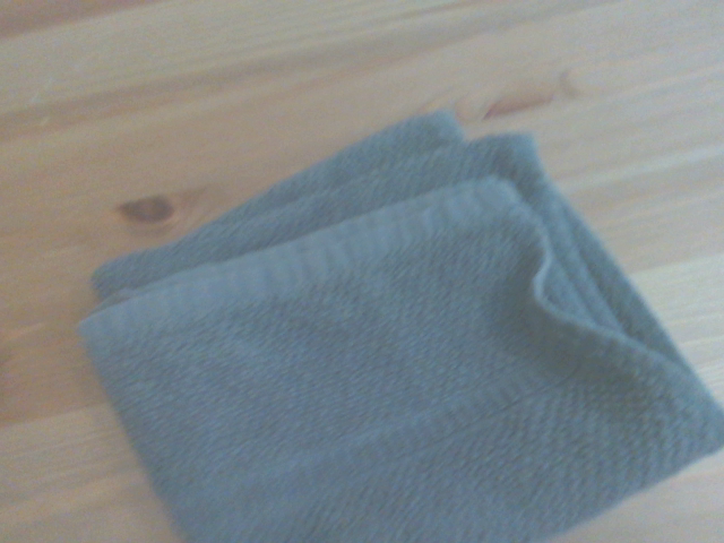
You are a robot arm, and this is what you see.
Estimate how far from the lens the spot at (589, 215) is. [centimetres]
32 centimetres

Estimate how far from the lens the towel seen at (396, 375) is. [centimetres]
29 centimetres

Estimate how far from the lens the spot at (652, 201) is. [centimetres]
32 centimetres

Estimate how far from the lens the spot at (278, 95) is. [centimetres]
33 centimetres

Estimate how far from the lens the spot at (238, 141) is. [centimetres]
33 centimetres

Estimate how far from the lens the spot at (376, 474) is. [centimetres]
28 centimetres

